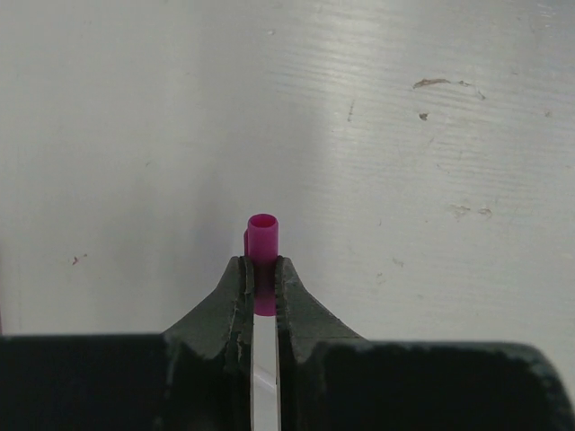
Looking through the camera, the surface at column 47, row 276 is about 22.4 cm away.
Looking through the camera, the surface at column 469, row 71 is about 19.3 cm away.
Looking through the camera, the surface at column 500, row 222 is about 20.9 cm away.
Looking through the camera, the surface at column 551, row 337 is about 22.3 cm away.
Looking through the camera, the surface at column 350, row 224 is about 21.2 cm away.
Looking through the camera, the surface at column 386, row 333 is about 22.5 cm away.
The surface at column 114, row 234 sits 21.7 cm from the camera.
